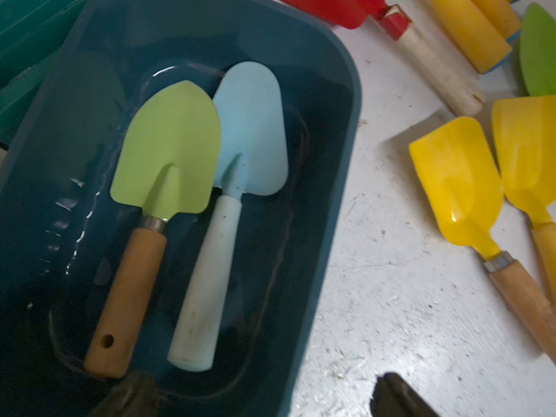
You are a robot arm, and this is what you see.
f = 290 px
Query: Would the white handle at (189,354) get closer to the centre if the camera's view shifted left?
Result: yes
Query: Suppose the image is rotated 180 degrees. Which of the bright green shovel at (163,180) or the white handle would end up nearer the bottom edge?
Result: the bright green shovel
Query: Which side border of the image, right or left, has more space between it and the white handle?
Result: right
